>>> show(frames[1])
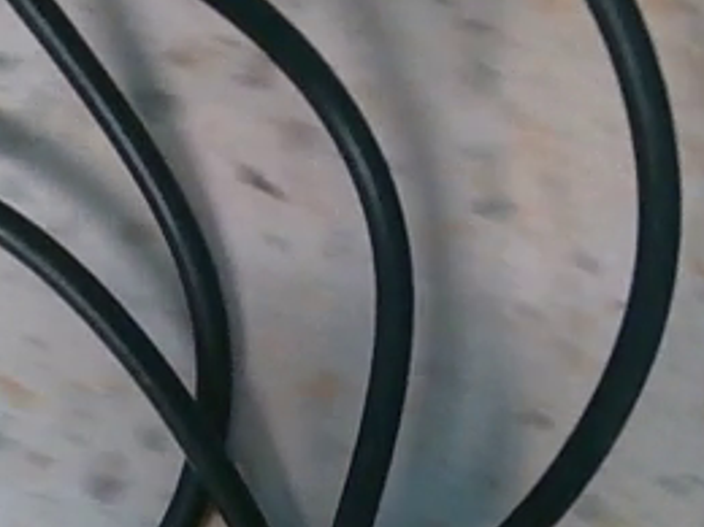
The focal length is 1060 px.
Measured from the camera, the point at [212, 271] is 3.7 in away.
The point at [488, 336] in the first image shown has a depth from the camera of 3.7 in.
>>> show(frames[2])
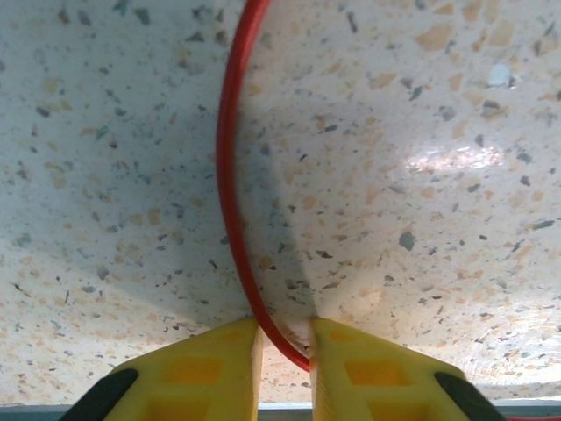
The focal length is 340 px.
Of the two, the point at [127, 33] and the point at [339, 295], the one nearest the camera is the point at [127, 33].
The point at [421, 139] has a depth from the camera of 2.5 in.
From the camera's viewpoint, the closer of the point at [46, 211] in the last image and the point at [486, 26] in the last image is the point at [486, 26] in the last image.
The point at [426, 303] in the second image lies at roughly 3.3 in from the camera.
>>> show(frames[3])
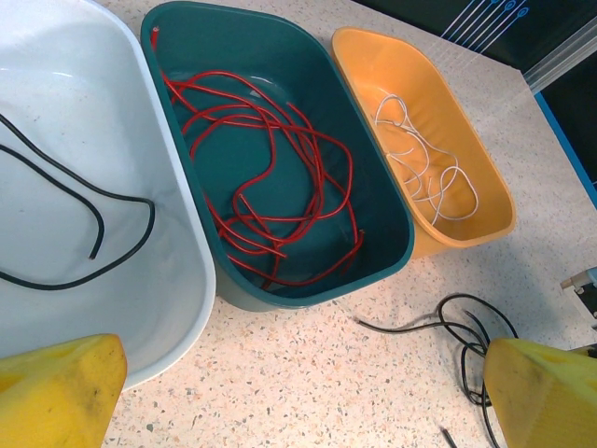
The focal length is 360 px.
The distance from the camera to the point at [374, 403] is 10.8 in.
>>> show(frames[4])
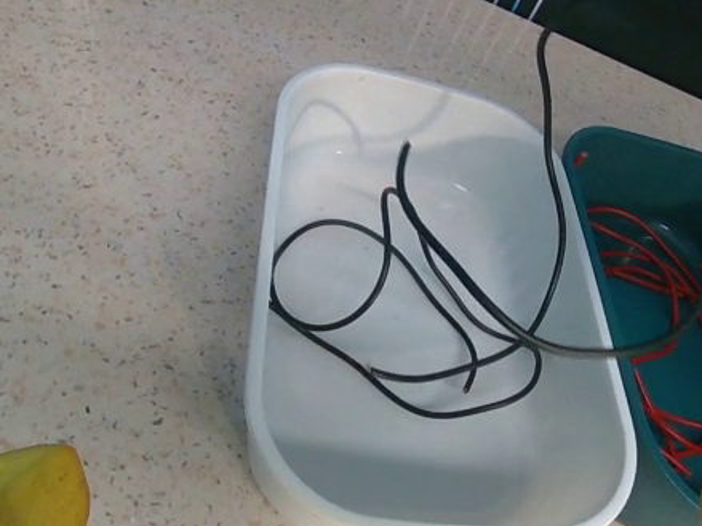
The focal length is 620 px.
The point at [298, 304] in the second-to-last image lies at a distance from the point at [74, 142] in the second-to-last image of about 7.6 in.
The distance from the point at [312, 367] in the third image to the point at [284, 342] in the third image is 1.1 in.
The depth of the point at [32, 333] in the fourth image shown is 10.8 in.
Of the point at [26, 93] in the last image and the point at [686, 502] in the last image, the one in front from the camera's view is the point at [686, 502] in the last image.
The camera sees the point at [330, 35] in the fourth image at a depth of 18.2 in.
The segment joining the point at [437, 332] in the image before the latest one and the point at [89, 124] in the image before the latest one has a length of 13.3 in.
